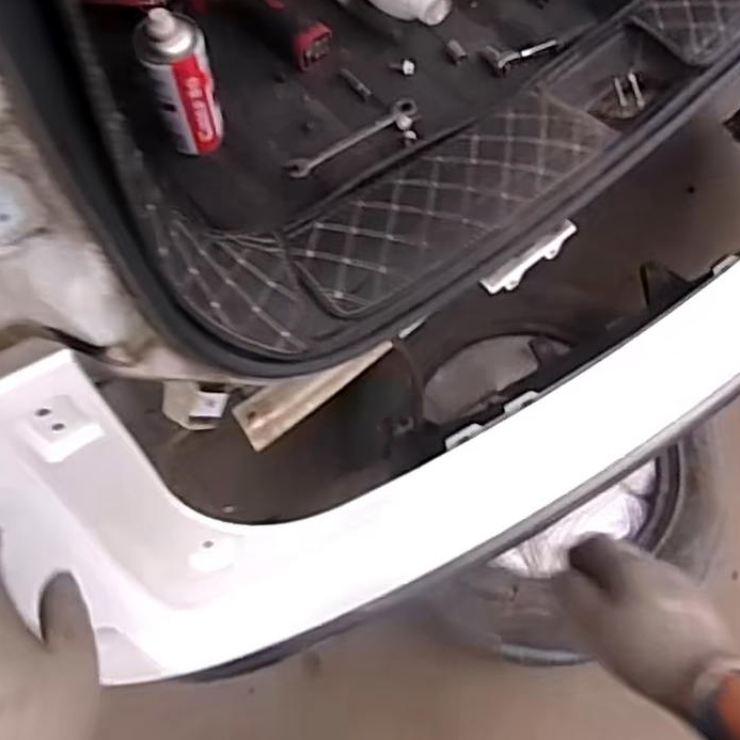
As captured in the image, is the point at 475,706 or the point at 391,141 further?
the point at 475,706

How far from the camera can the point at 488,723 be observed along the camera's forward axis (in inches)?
51.94

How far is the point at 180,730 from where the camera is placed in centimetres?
132.6

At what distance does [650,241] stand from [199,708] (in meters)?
1.301

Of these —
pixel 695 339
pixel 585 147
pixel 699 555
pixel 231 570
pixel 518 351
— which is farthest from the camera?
pixel 518 351

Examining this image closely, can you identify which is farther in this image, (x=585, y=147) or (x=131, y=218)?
(x=585, y=147)

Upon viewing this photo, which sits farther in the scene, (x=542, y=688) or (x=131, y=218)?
(x=542, y=688)

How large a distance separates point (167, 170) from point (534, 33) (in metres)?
0.466

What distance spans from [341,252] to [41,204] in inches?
11.53

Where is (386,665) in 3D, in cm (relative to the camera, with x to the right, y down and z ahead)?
(2.5, 46.6, 134.7)

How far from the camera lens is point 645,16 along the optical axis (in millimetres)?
843

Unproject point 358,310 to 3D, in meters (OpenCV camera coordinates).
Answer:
(-0.011, -0.060, 0.718)

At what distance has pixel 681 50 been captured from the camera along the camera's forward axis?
32.31 inches

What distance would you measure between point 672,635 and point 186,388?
431mm

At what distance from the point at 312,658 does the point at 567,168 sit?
0.937 m

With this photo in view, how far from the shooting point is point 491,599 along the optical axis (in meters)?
1.167

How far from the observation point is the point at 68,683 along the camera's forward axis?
1.473 ft

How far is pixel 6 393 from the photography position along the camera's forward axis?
576 mm

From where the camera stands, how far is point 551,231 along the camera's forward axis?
0.791m

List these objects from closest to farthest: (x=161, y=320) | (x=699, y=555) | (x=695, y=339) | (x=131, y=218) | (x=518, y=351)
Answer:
(x=131, y=218), (x=161, y=320), (x=695, y=339), (x=699, y=555), (x=518, y=351)

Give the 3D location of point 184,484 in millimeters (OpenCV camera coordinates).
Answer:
(-330, 191, 1410)

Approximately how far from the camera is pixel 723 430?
1.518 meters

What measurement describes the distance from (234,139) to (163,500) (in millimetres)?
387
